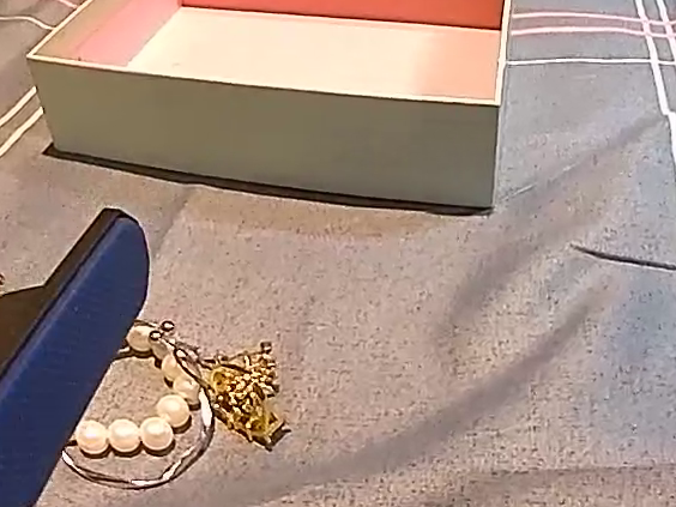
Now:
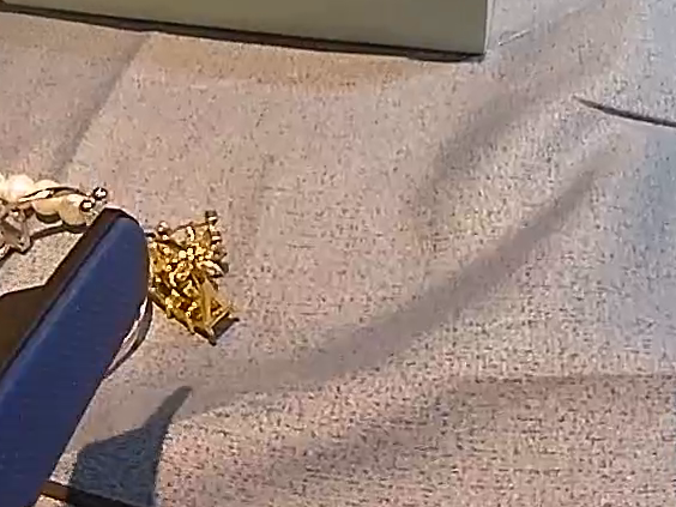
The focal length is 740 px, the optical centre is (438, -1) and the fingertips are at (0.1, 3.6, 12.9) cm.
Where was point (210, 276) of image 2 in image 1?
[264, 396]
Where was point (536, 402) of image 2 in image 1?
[541, 489]
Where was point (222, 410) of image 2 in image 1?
[287, 498]
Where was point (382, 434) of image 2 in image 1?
out of view
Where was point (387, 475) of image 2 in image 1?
out of view
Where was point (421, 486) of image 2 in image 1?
out of view
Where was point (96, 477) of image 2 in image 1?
out of view
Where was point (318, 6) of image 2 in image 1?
[346, 166]
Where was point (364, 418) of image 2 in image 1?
[403, 502]
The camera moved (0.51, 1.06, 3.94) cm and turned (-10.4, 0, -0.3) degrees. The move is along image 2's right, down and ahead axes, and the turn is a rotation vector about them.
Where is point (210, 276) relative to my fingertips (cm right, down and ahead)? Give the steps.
Same point in image 1: (264, 396)
Lens distortion: large, but it mostly cancels out here
With the camera's turn undone = (264, 396) rotated by (10.4, 0, 0.3) degrees = (275, 236)
Disparity in x = 275 - 210 = 65 px
Pixels from centre = 275 - 438 = -163 px
Depth = (focal length * move right - pixels from centre * move ahead) / disparity = (740 * 0.51 - (-163) * 3.94) / 65 = (377.4 - (-642.22)) / 65 = 1019.62 / 65 = 15.7 cm
Right of the camera ~ -5.3 cm
Down from the camera ~ 6.4 cm
From the fingertips = (right, down, depth) - fingertips = (-5.3, 6.4, 15.7) - (0.1, 3.6, 12.9) = (-5.4, 2.8, 2.8) cm
Between the fingers? no
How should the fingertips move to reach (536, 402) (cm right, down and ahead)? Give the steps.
Same point in image 1: (541, 489)
Lens distortion: too large to triangulate
Depth by eye ~ 13.2 cm
Right of the camera ~ 2.0 cm
Down from the camera ~ 8.1 cm
From the fingertips = (right, down, depth) - fingertips = (2.0, 8.1, 13.2) - (0.1, 3.6, 12.9) = (1.9, 4.5, 0.3) cm
Between the fingers? no
